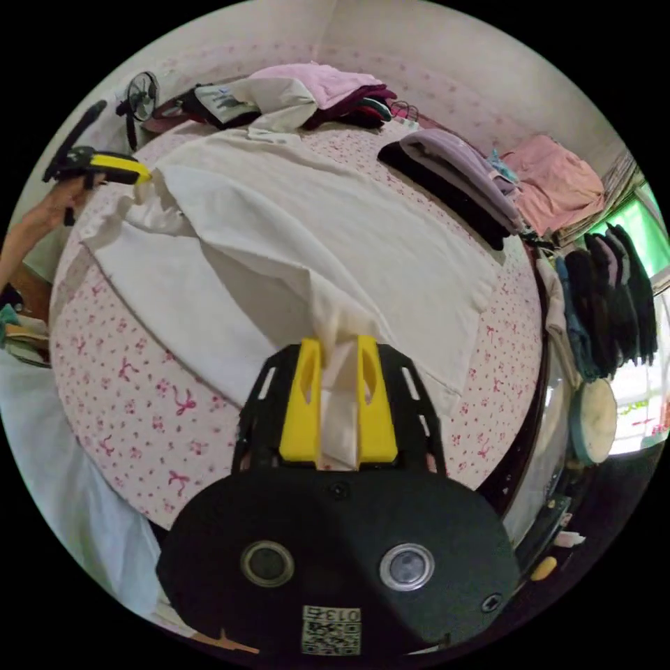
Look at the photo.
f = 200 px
In this image, the depth of the spot at <477, 304> is roughly 24.4 centimeters.
Of the spot at <333, 250> and the spot at <508, 297>, the more distant from the viewpoint is the spot at <508, 297>.
Looking at the spot at <370, 210> and the spot at <337, 247>, the camera sits closer to the spot at <337, 247>.
From the camera's viewpoint, the closer of the spot at <182, 321> and the spot at <393, 255> is the spot at <182, 321>.
Between the spot at <337, 247> and the spot at <508, 297>, the distance is 35.2 centimeters.
